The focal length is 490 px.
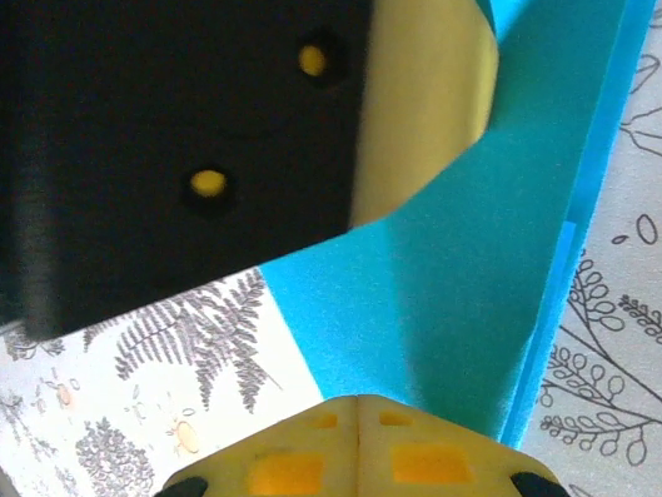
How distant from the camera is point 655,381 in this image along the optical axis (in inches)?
2.94

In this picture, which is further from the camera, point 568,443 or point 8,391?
point 8,391

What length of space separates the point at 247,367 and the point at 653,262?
0.099 meters

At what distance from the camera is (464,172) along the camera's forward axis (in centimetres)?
8.3

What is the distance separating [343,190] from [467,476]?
44mm

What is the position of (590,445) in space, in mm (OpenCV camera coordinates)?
(45, 34, 83)

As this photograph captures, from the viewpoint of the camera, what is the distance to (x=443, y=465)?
0.072 metres

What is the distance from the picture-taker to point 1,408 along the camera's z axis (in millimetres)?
255

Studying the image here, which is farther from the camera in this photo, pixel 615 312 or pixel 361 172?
pixel 615 312

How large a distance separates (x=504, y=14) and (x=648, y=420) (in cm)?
6.8

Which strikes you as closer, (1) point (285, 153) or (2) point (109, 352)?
(1) point (285, 153)

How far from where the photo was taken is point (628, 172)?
0.232 feet

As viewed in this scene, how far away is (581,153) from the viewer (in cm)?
7.2

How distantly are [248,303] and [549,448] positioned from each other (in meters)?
0.076

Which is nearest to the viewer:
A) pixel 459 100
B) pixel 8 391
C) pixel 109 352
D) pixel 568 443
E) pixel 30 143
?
pixel 30 143

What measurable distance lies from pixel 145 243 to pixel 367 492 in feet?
0.129

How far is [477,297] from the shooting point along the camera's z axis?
87 millimetres

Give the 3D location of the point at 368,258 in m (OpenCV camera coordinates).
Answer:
(0.008, 0.002, 0.099)

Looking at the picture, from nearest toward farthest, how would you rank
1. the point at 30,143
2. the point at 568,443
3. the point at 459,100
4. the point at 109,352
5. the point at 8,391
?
1. the point at 30,143
2. the point at 459,100
3. the point at 568,443
4. the point at 109,352
5. the point at 8,391

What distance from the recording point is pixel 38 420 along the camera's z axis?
22.9cm

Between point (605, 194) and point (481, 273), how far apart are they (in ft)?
0.078

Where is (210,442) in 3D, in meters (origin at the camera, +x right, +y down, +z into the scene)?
(-0.036, 0.058, 0.150)

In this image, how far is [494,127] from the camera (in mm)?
78
